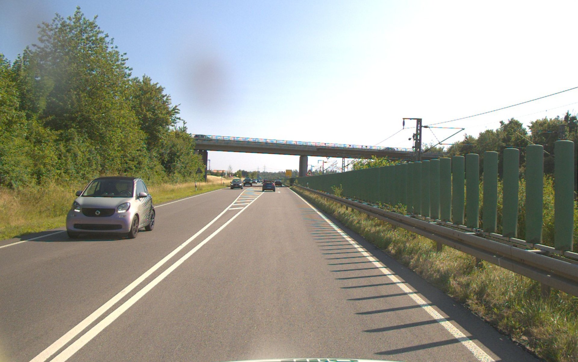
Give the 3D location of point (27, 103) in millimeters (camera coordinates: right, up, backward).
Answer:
(-13315, 3556, -24300)

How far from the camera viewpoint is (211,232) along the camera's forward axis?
47.1ft

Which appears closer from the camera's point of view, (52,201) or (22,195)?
(22,195)

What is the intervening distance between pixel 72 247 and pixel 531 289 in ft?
30.5

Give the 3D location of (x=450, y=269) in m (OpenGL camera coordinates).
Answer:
(2.61, -1.45, -8.08)

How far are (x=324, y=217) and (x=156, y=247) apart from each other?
10.3 m

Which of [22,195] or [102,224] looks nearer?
[102,224]

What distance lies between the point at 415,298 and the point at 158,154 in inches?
1667

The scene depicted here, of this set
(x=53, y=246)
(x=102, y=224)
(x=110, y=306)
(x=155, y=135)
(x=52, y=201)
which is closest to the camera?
(x=110, y=306)

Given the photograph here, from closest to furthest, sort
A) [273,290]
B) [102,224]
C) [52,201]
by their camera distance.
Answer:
[273,290] → [102,224] → [52,201]

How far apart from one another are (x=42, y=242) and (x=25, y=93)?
12.0 m

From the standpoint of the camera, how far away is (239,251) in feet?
35.0

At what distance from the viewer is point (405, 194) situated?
12.8m

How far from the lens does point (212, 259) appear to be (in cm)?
948

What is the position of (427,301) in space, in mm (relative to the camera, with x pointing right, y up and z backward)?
(1781, -1563, -6483)

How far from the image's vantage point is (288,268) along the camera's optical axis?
8668mm

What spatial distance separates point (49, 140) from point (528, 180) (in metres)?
25.4

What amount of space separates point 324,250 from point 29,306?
21.2 feet

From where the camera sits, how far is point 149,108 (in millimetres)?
44369

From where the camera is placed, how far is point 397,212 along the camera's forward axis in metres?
12.5

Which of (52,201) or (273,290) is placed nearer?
(273,290)

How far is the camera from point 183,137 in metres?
67.5

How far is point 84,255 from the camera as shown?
9875 mm
